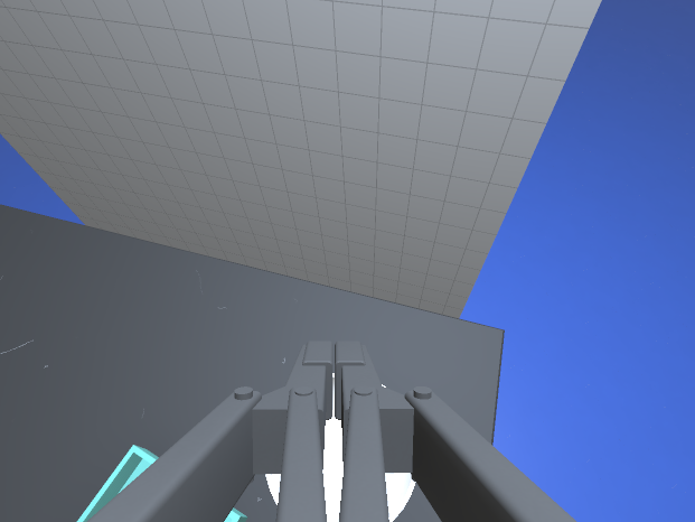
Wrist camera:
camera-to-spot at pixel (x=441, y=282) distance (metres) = 0.785
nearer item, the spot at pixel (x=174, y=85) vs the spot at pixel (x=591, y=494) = spot at pixel (x=174, y=85)
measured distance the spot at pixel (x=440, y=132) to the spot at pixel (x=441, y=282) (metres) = 0.351
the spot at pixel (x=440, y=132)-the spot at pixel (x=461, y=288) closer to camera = spot at pixel (x=440, y=132)
